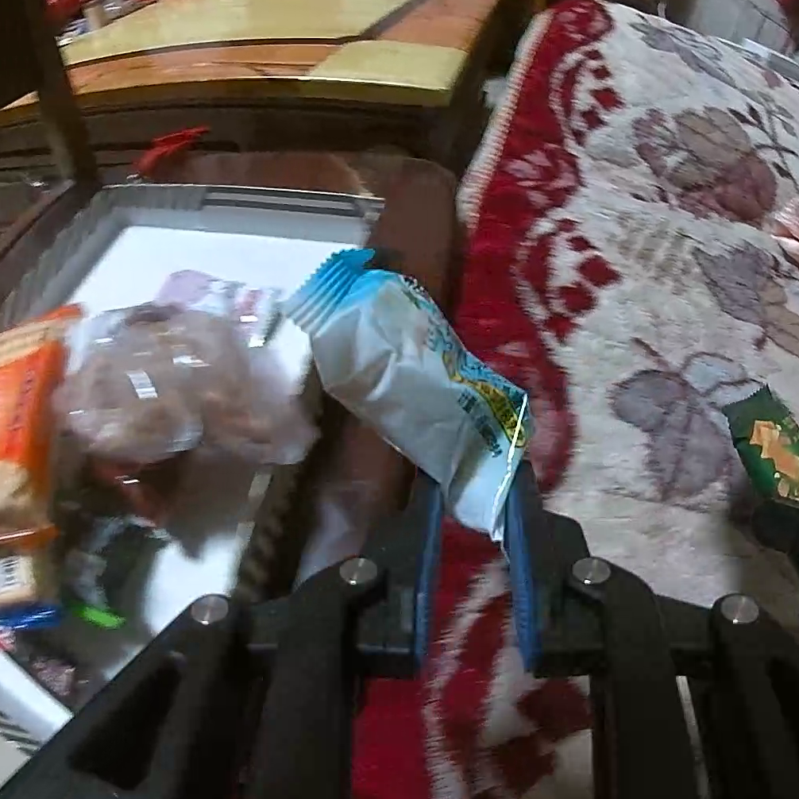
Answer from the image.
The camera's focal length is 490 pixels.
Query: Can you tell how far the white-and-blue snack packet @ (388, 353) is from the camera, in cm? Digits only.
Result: 9.5
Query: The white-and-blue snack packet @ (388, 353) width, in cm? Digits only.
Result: 2.6
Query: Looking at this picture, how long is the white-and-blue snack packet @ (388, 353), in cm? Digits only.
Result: 6.4
